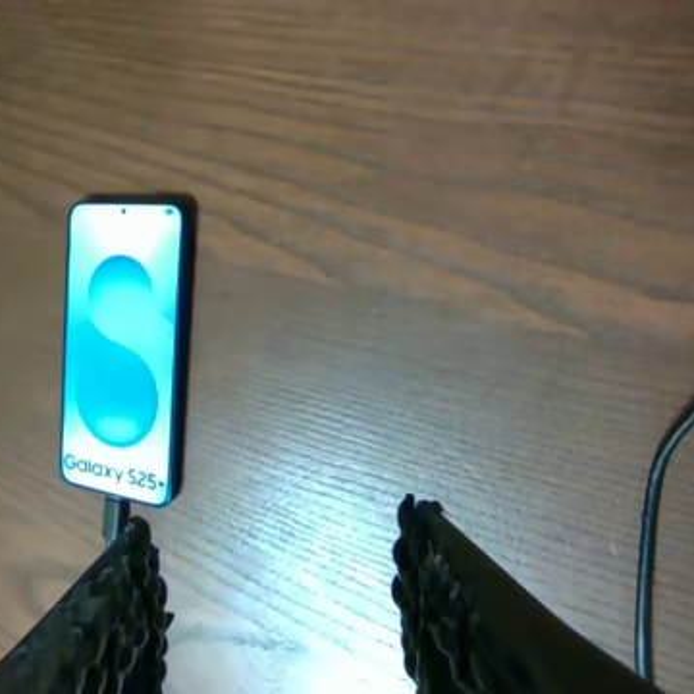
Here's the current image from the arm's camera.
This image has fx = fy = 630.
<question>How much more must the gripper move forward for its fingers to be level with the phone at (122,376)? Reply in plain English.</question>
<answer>Close to 22.1 cm.</answer>
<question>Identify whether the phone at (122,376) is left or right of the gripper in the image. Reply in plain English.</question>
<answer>Pretty sure it's left.</answer>
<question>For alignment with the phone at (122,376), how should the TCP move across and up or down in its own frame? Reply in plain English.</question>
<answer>It's 7.3 cm left and 8.2 cm down.</answer>
